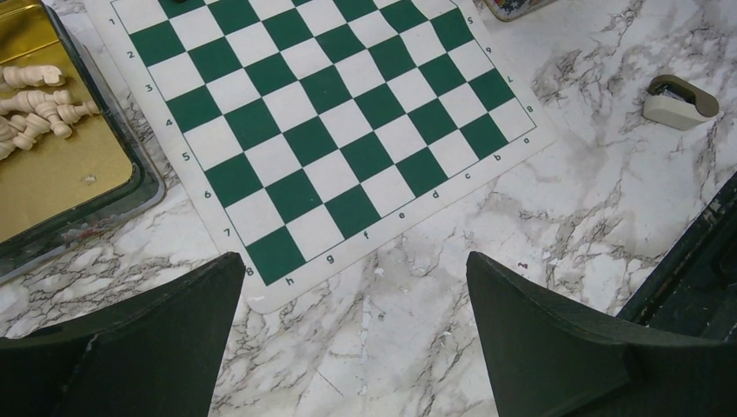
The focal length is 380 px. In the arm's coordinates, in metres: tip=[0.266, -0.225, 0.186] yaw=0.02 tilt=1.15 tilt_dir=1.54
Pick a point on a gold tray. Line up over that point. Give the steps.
Gold tray: at (60, 174)
Spot straight below the gripper: (335, 292)
Offset right in the picture ≈ -0.223 m
Offset up in the picture ≈ 0.089 m
Picture right, in the arm's axes = (cos(yaw), sin(yaw)) = (cos(0.02), sin(0.02)) = (1.000, 0.020)
Picture up, in the arm's axes = (-sin(yaw), cos(yaw)) = (-0.020, 1.000)
Move = offset right × picture right + offset up × picture up = -0.223 × (1.000, 0.020) + 0.089 × (-0.020, 1.000) = (-0.225, 0.085) m
Goal = tip + move = (0.266, -0.225) + (-0.225, 0.085) = (0.041, -0.140) m
Length of the move = √((-0.225)² + 0.085²) = 0.241 m
Lined up already (within 0.02 m)? 0.241 ≥ 0.02, so no
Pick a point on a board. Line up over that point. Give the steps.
Board: at (339, 110)
Spot straight below the gripper: (335, 292)
Offset right in the picture ≈ -0.001 m
Offset up in the picture ≈ 0.163 m
Picture right, in the arm's axes = (cos(yaw), sin(yaw)) = (cos(0.02), sin(0.02)) = (1.000, 0.020)
Picture up, in the arm's axes = (-sin(yaw), cos(yaw)) = (-0.020, 1.000)
Move = offset right × picture right + offset up × picture up = -0.001 × (1.000, 0.020) + 0.163 × (-0.020, 1.000) = (-0.004, 0.163) m
Goal = tip + move = (0.266, -0.225) + (-0.004, 0.163) = (0.262, -0.062) m
Length of the move = √((-0.004)² + 0.163²) = 0.163 m
Lined up already (within 0.02 m)? 0.163 ≥ 0.02, so no
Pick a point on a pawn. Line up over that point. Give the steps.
Pawn: at (47, 110)
Spot straight below the gripper: (335, 292)
Offset right in the picture ≈ -0.231 m
Offset up in the picture ≈ 0.136 m
Picture right, in the arm's axes = (cos(yaw), sin(yaw)) = (cos(0.02), sin(0.02)) = (1.000, 0.020)
Picture up, in the arm's axes = (-sin(yaw), cos(yaw)) = (-0.020, 1.000)
Move = offset right × picture right + offset up × picture up = -0.231 × (1.000, 0.020) + 0.136 × (-0.020, 1.000) = (-0.234, 0.131) m
Goal = tip + move = (0.266, -0.225) + (-0.234, 0.131) = (0.032, -0.094) m
Length of the move = √((-0.234)² + 0.131²) = 0.268 m
Lined up already (within 0.02 m)? 0.268 ≥ 0.02, so no
